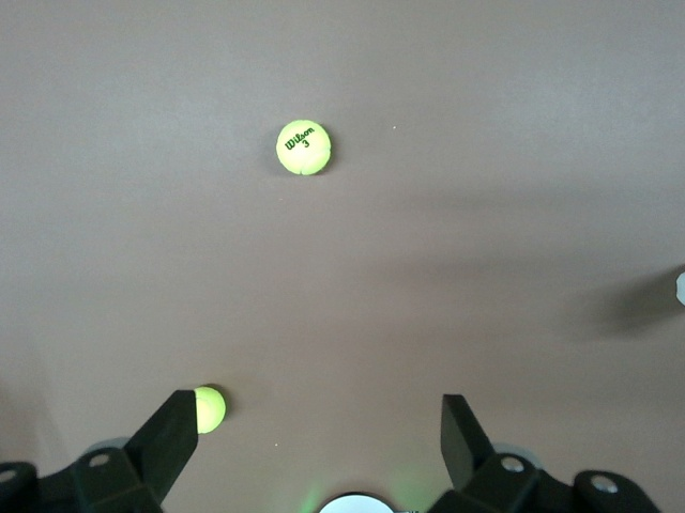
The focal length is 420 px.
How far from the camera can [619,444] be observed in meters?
0.671

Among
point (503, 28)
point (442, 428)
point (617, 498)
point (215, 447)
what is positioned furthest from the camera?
point (215, 447)

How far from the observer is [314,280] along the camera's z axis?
0.610 metres

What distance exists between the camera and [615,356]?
634 mm

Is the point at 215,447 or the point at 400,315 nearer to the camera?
the point at 400,315

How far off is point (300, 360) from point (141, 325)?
0.812 feet

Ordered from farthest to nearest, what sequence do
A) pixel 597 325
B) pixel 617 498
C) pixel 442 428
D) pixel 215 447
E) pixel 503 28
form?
pixel 215 447 → pixel 597 325 → pixel 503 28 → pixel 442 428 → pixel 617 498

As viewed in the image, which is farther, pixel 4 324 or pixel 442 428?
pixel 4 324

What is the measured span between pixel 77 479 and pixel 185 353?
57.5 cm

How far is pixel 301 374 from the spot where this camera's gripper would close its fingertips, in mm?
500

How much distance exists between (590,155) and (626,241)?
5.42 inches

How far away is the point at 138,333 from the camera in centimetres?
63.3

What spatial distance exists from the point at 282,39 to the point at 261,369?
1.550ft

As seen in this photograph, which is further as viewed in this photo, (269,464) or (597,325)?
(269,464)

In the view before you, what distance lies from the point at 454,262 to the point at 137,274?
466 millimetres

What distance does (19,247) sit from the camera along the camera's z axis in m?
0.602

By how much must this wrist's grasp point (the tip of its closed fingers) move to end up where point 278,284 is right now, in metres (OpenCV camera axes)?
(-0.088, -0.027, 0.448)

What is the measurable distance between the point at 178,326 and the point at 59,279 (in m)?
0.187

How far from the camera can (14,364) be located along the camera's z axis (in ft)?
2.125

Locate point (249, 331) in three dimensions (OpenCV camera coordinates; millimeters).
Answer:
(-146, 108, 630)

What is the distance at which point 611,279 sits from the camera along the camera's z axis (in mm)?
605

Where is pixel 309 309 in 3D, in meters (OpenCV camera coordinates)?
(-0.054, 0.072, 0.621)

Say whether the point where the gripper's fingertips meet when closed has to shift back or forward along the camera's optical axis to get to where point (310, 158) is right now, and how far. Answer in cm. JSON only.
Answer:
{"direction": "forward", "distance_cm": 34.8}

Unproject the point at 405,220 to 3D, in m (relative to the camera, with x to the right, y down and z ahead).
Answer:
(0.084, -0.057, 0.587)

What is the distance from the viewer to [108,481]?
0.101 meters

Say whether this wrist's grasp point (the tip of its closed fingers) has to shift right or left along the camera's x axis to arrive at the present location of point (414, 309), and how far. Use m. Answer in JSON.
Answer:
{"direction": "right", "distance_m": 0.113}

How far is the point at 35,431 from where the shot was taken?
0.677 metres
